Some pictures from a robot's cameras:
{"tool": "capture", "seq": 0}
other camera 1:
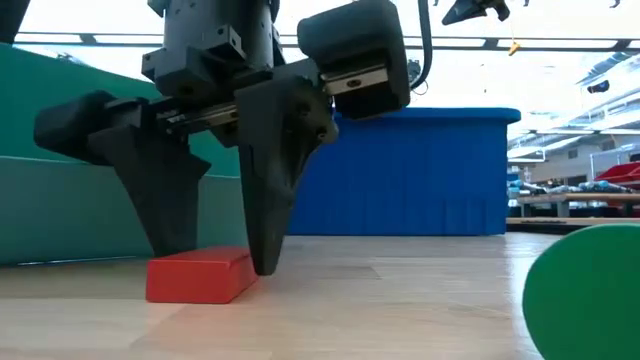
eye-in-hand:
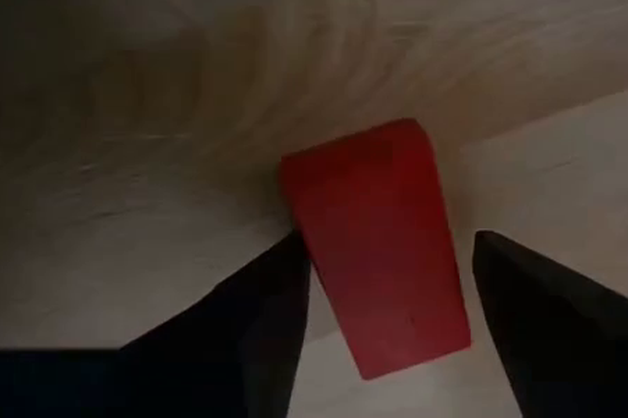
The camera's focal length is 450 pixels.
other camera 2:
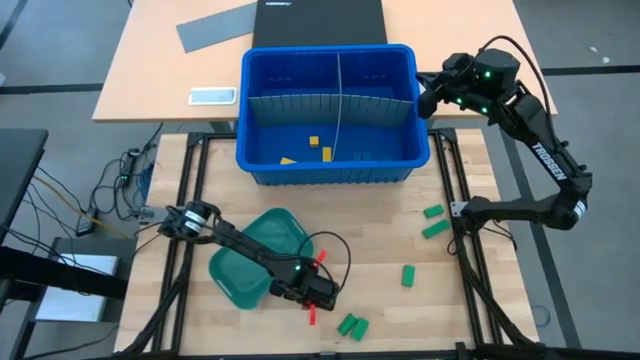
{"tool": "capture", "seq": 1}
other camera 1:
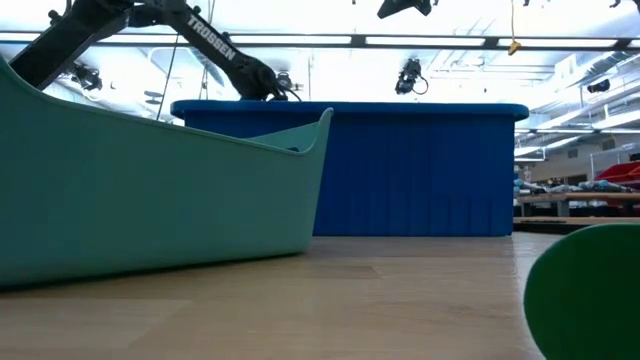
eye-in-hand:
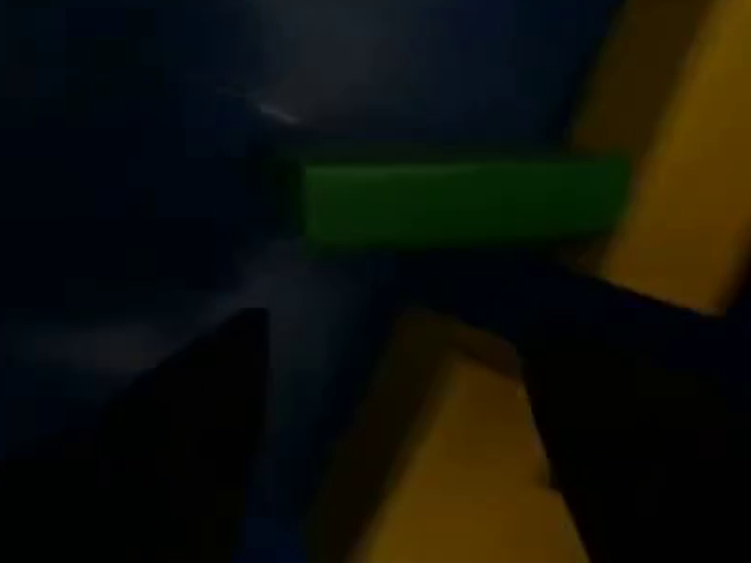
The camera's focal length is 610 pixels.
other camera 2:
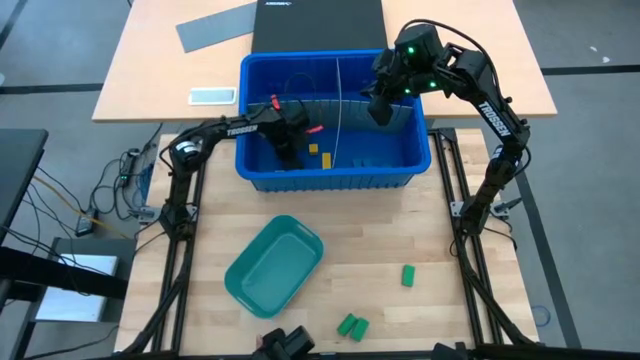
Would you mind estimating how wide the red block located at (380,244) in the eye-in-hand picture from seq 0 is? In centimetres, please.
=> 2.8 centimetres
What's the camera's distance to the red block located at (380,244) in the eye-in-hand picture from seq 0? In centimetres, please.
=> 9.2 centimetres
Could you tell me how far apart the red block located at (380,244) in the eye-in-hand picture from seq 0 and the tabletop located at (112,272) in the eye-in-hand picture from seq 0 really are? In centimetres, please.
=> 5.9 centimetres
